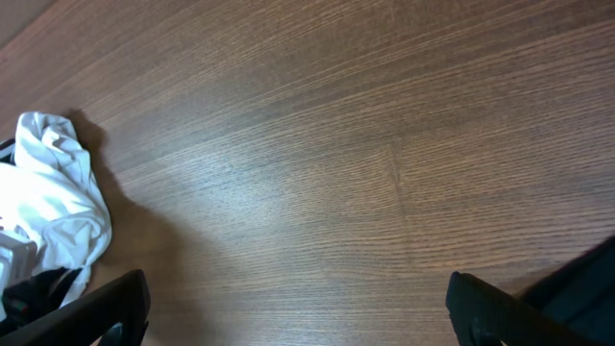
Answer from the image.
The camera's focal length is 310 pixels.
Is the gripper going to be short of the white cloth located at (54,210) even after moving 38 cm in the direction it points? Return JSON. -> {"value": false}
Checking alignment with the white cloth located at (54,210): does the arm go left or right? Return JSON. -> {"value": "left"}
